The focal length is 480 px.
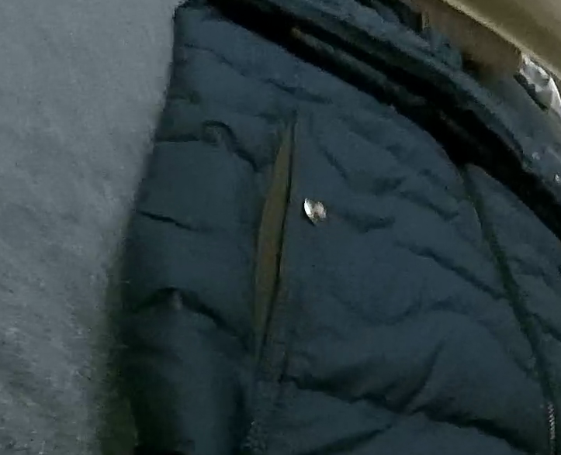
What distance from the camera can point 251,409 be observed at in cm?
13.5

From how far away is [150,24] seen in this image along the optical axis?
289 mm

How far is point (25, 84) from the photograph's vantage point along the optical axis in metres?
0.194

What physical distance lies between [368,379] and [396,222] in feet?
0.357

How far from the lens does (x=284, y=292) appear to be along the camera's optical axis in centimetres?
17.4

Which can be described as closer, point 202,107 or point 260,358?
point 260,358

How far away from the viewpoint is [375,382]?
0.170 m

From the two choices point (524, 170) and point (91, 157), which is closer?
point (91, 157)

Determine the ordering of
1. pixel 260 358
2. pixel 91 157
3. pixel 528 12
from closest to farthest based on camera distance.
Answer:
pixel 260 358, pixel 91 157, pixel 528 12

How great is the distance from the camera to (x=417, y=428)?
6.65 inches

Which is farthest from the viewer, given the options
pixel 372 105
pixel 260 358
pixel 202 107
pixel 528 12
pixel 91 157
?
pixel 528 12

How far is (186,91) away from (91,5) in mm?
114

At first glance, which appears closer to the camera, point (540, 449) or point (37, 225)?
point (37, 225)

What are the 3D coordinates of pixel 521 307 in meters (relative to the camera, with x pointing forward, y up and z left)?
(0.273, -0.041, -0.156)

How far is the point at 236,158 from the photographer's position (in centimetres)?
21.3

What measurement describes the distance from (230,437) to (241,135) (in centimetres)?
15.4

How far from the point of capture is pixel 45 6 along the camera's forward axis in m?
0.251

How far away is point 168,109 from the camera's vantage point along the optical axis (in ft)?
0.749

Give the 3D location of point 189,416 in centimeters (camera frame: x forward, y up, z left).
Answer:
(10.8, -4.6, 2.2)

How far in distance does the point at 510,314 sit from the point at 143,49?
264 millimetres

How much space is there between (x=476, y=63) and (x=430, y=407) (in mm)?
857

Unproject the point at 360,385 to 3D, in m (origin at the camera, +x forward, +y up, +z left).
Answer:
(0.166, -0.057, -0.031)

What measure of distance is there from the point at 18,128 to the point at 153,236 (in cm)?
8.1
